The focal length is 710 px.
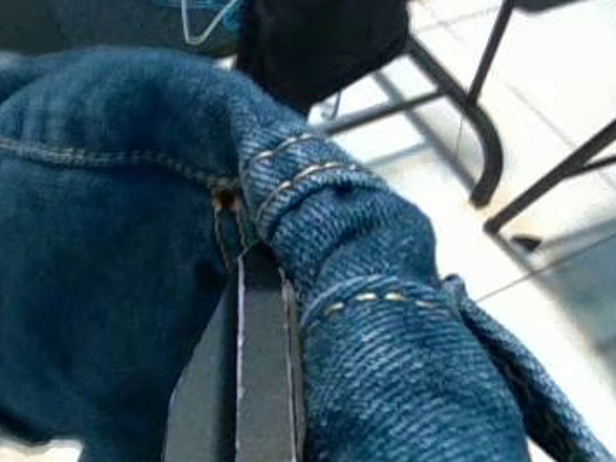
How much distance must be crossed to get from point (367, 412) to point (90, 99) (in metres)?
0.09

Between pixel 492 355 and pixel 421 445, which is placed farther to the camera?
pixel 492 355

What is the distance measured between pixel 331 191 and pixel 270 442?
0.04 metres

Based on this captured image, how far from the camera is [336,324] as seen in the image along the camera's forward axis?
8.2 centimetres

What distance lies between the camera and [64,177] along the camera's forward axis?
14.5cm

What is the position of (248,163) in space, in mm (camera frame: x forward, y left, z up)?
(103, 9, 10)

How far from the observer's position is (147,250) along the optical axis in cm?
14.1

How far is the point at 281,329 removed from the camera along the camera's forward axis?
3.25 inches

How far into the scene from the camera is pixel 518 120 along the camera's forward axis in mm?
1263

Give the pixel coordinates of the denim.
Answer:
[94, 248]

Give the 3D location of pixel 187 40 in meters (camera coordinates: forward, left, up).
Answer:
(1.281, 0.222, 0.351)

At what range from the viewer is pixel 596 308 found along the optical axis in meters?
1.06

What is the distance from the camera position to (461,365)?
0.257 feet

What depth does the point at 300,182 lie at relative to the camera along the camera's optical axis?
3.81 inches

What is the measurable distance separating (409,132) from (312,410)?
45.92 inches

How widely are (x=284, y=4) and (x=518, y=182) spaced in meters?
0.67

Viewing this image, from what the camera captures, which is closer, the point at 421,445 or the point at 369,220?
the point at 421,445

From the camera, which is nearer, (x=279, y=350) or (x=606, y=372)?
(x=279, y=350)
